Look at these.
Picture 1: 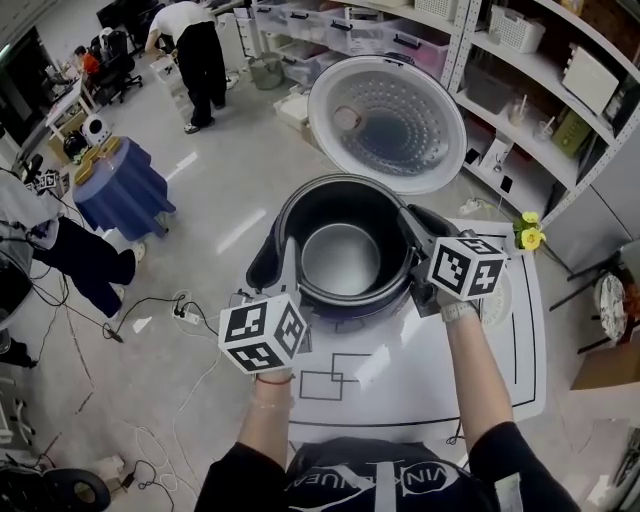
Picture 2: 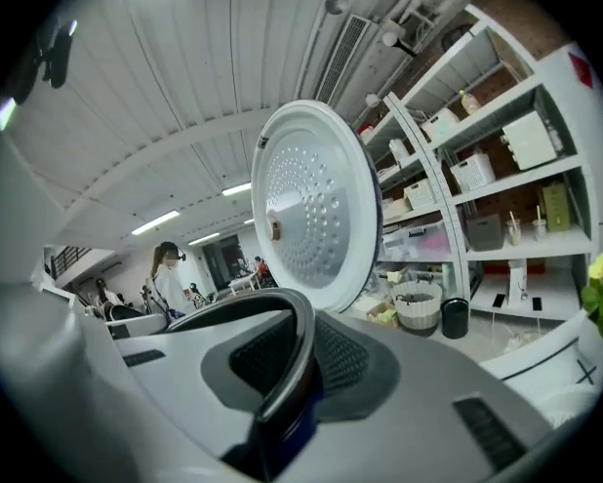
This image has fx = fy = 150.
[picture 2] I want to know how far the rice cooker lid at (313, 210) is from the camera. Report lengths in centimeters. about 13.9 cm
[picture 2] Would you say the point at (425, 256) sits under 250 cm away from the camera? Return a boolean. true
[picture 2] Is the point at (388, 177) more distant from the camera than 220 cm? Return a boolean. false
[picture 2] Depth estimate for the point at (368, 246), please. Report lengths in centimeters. about 10.7 cm
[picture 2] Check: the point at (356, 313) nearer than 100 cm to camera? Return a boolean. false
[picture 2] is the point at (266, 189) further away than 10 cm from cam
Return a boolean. true
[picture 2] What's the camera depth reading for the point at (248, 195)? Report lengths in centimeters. about 386.9 cm
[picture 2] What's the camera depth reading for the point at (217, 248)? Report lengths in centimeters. about 487.4 cm
